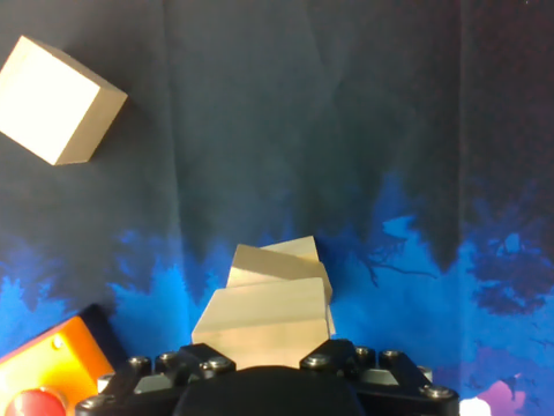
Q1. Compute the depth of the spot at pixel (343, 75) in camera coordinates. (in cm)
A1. 38.9 cm

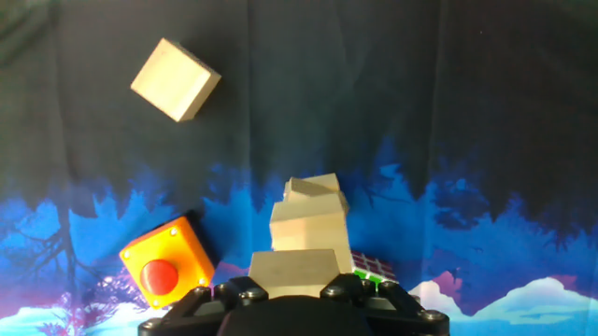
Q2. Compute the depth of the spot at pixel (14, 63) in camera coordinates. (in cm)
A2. 48.7 cm

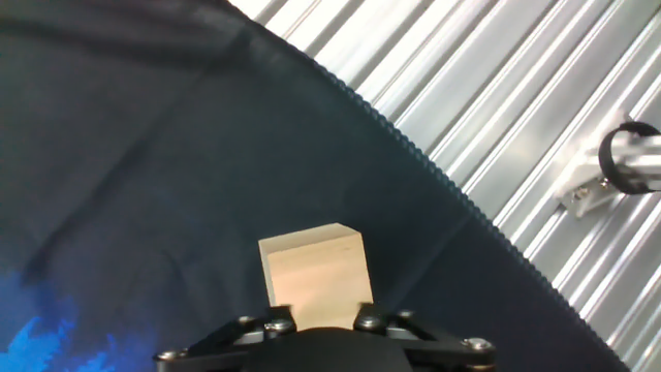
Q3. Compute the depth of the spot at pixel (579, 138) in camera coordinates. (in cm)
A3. 40.2 cm

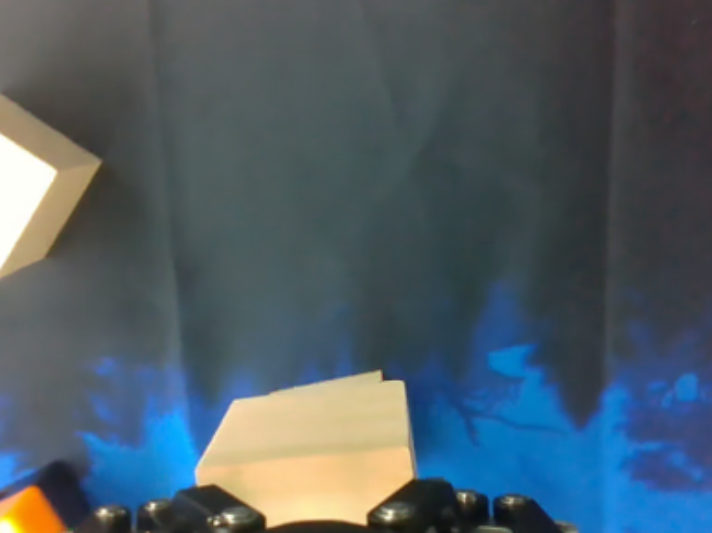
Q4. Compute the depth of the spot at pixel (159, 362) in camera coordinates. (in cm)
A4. 43.3 cm

